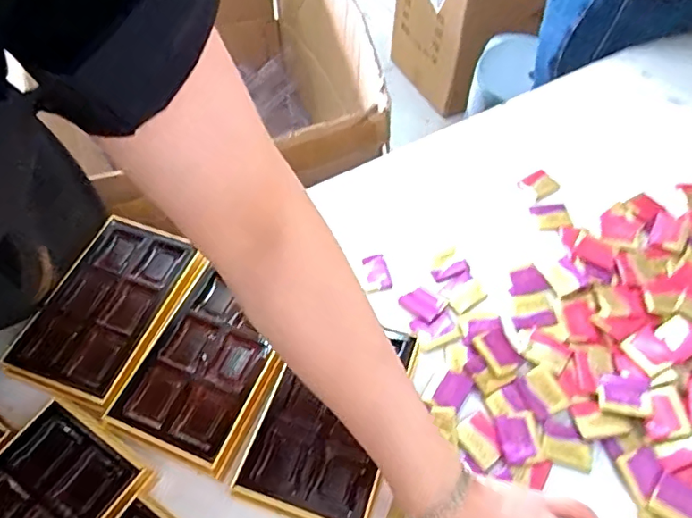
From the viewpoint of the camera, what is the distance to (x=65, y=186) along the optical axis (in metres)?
0.520

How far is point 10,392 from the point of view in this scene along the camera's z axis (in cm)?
46.3

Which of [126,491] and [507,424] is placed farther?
[507,424]

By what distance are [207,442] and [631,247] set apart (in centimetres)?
44.3

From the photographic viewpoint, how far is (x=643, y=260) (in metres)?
0.540

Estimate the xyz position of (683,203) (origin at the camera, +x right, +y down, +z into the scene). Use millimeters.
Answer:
(372, -62, 591)

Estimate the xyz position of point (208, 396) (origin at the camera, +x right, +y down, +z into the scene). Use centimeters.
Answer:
(-11.1, 11.1, 43.6)

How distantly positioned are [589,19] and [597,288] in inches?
17.51

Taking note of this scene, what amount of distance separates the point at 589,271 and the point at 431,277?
15.6 cm

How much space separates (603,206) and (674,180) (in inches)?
3.78

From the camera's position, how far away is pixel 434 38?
1.707 meters

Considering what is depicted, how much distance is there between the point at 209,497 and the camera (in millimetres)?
414

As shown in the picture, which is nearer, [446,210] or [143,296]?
[143,296]

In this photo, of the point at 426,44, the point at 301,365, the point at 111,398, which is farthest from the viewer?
the point at 426,44

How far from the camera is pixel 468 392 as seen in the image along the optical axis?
1.506 ft

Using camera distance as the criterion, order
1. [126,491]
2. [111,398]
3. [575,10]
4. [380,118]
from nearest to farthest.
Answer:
[126,491], [111,398], [380,118], [575,10]

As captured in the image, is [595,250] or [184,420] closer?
[184,420]

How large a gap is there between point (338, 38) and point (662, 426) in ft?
2.700

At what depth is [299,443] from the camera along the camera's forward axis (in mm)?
412

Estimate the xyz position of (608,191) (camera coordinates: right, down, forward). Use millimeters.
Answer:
(288, -74, 589)

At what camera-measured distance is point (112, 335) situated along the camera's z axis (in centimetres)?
46.7

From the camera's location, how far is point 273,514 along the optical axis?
0.406m

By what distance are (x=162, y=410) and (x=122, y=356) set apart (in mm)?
65
